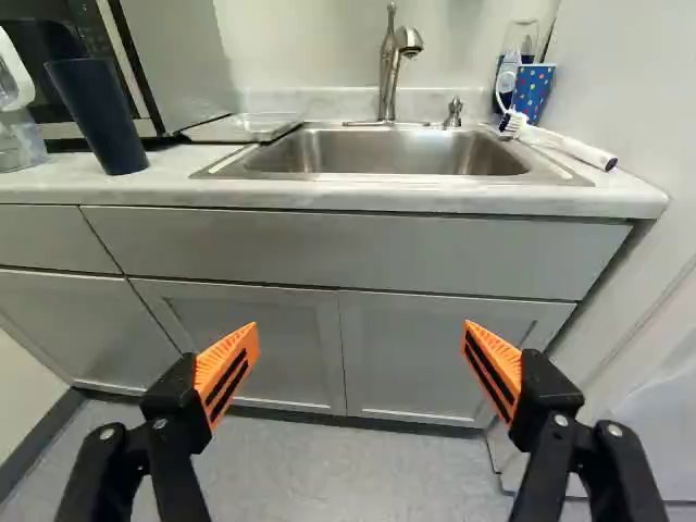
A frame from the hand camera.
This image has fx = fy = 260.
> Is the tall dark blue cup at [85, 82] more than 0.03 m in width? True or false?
True
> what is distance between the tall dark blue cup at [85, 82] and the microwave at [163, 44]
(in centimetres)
26.4
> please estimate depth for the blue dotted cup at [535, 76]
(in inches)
24.2
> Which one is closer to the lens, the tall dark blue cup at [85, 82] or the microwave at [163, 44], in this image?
tall dark blue cup
